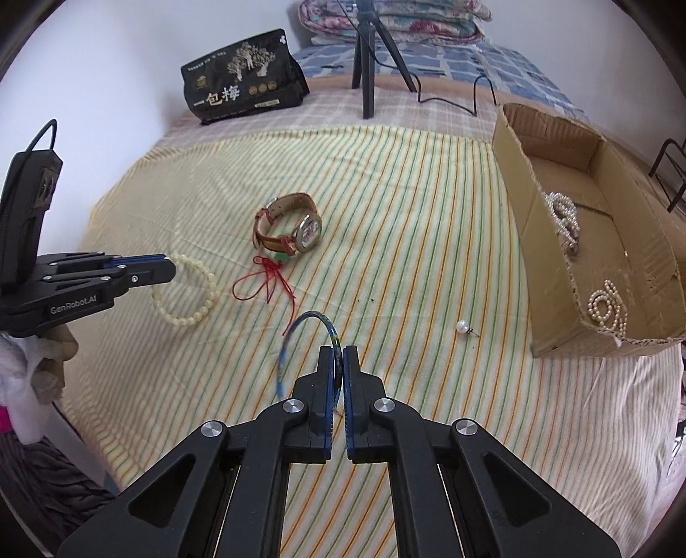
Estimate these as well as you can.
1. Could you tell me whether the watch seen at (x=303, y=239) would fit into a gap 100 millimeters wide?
yes
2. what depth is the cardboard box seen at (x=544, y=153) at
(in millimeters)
Approximately 218 millimeters.
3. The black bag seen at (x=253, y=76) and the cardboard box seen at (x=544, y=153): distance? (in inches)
They're about 18.1 inches apart.
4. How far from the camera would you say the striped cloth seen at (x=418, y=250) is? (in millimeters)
195 millimeters.
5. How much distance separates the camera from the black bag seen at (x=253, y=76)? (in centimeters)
Its depth is about 33.2 centimeters.
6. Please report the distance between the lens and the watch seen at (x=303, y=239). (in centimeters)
Roughly 20.4 centimeters from the viewpoint.
